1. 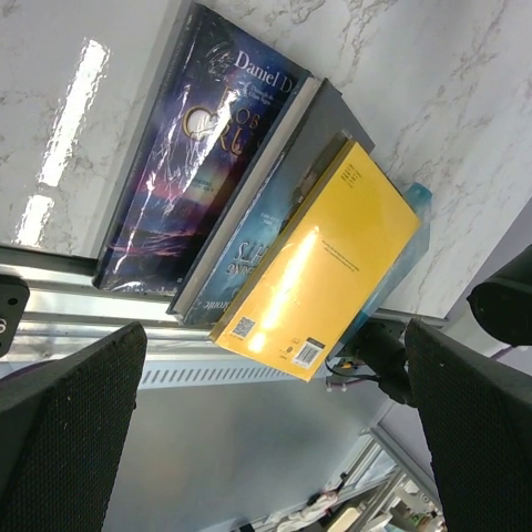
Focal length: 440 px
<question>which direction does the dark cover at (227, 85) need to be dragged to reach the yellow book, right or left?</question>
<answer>right</answer>
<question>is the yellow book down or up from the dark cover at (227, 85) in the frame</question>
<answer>down</answer>
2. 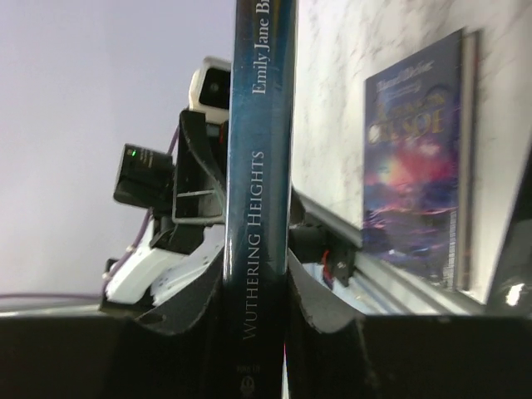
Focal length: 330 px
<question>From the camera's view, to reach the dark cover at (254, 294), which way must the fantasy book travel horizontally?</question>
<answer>left</answer>
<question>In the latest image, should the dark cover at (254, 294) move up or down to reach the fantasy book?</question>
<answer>up</answer>
